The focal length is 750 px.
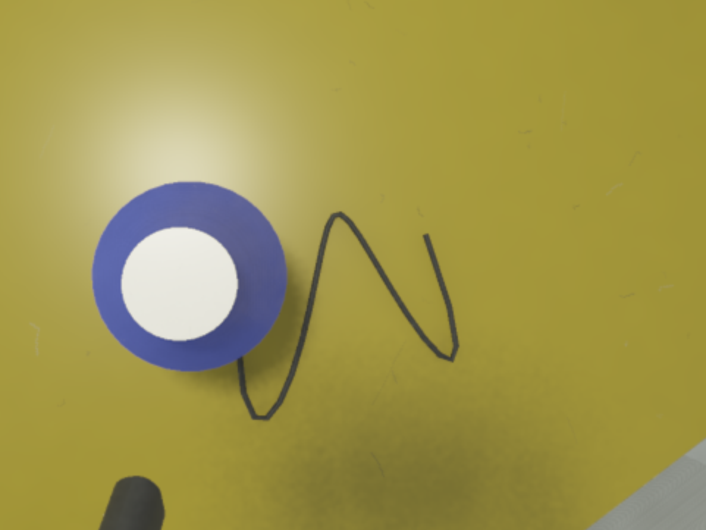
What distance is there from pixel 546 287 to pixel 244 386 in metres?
0.166

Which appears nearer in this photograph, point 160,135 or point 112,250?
point 112,250

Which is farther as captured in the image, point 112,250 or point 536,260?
point 536,260

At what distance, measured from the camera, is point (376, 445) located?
385 mm

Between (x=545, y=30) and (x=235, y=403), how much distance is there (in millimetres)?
250

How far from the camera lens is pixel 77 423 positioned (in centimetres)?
36.2

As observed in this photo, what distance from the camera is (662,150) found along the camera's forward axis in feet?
1.329

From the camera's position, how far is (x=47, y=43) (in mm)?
355

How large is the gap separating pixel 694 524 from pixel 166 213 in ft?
2.874

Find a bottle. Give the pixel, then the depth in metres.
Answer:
(190, 276), 0.201 metres

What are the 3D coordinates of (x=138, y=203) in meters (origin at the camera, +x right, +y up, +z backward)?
(-0.069, 0.020, -0.244)

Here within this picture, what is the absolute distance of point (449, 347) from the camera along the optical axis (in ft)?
1.277

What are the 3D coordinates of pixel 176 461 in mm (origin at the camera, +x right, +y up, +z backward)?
(-87, -97, -369)

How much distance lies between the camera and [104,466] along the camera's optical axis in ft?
1.194

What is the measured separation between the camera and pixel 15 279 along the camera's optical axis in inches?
14.00

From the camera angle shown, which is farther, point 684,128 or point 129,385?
point 684,128

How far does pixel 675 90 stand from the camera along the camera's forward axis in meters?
0.405

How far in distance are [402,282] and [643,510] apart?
29.86 inches
